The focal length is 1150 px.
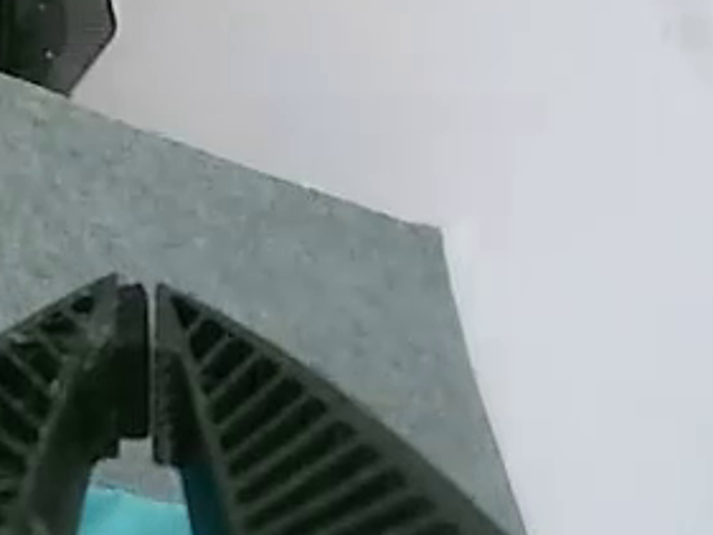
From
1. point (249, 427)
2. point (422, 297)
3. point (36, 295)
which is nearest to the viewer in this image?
point (249, 427)

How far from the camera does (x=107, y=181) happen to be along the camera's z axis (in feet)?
2.061

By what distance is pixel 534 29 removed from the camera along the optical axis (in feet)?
2.535

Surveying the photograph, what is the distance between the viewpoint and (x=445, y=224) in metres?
0.818

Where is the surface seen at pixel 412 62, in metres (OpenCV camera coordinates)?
(0.043, -0.155, 0.875)

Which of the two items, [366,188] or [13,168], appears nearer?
[13,168]

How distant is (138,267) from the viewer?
60.5 centimetres

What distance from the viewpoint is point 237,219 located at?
0.679 meters

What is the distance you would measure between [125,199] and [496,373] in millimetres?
270

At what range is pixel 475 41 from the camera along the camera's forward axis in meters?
0.818

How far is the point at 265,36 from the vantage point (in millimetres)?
1058

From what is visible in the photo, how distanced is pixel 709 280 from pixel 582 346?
92mm

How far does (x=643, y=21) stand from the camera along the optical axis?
702 mm

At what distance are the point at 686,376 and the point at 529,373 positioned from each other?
111 mm

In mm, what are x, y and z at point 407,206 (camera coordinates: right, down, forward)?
(37, -45, 854)

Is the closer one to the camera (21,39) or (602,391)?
(602,391)

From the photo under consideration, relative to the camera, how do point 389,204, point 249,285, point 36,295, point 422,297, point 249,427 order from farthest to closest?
point 389,204
point 422,297
point 249,285
point 36,295
point 249,427

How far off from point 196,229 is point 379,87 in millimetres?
300

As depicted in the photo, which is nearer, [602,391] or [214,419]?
[214,419]

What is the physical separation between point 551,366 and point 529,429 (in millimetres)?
41

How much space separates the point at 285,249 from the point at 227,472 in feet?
1.926

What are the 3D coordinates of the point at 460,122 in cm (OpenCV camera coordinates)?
(7.3, -10.2, 82.0)

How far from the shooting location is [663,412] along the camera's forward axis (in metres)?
0.659
